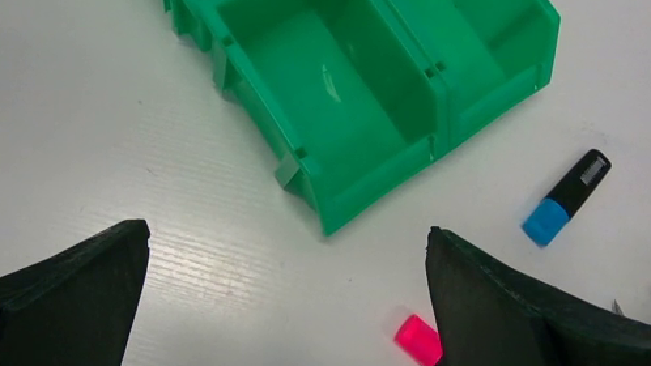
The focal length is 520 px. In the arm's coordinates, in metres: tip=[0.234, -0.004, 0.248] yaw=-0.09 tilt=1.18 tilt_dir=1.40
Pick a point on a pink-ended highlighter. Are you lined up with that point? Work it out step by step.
Pink-ended highlighter: at (418, 340)
Going straight down, the gripper lands at: (236, 293)
Gap right in the image ≈ 0.132 m
Gap up in the image ≈ -0.032 m
Image right, in the arm's axes = (cos(yaw), sin(yaw)) = (cos(-0.09), sin(-0.09)) = (0.996, -0.090)
Image up, in the arm's axes = (-sin(yaw), cos(yaw)) = (0.090, 0.996)
Move = gap right × image right + gap up × image up = 0.132 × (0.996, -0.090) + (-0.032) × (0.090, 0.996) = (0.129, -0.044) m
Target = tip + move = (0.234, -0.004) + (0.129, -0.044) = (0.363, -0.048) m
Length of the move = √(0.129² + (-0.044)²) = 0.136 m
Lined up (within 0.02 m)? 0.136 ≥ 0.02, so no
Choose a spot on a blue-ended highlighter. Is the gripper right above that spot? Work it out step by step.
Blue-ended highlighter: at (556, 212)
Going straight down, the gripper lands at: (236, 293)
Gap right in the image ≈ 0.256 m
Gap up in the image ≈ 0.068 m
Image right, in the arm's axes = (cos(yaw), sin(yaw)) = (cos(-0.09), sin(-0.09)) = (0.996, -0.090)
Image up, in the arm's axes = (-sin(yaw), cos(yaw)) = (0.090, 0.996)
Move = gap right × image right + gap up × image up = 0.256 × (0.996, -0.090) + 0.068 × (0.090, 0.996) = (0.261, 0.045) m
Target = tip + move = (0.234, -0.004) + (0.261, 0.045) = (0.495, 0.041) m
Length of the move = √(0.261² + 0.045²) = 0.265 m
Lined up (within 0.02 m)? 0.265 ≥ 0.02, so no
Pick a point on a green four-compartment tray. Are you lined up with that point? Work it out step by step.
Green four-compartment tray: at (364, 11)
Going straight down, the gripper lands at: (236, 293)
Gap right in the image ≈ 0.079 m
Gap up in the image ≈ 0.199 m
Image right, in the arm's axes = (cos(yaw), sin(yaw)) = (cos(-0.09), sin(-0.09)) = (0.996, -0.090)
Image up, in the arm's axes = (-sin(yaw), cos(yaw)) = (0.090, 0.996)
Move = gap right × image right + gap up × image up = 0.079 × (0.996, -0.090) + 0.199 × (0.090, 0.996) = (0.097, 0.191) m
Target = tip + move = (0.234, -0.004) + (0.097, 0.191) = (0.331, 0.187) m
Length of the move = √(0.097² + 0.191²) = 0.214 m
Lined up (within 0.02 m)? 0.214 ≥ 0.02, so no
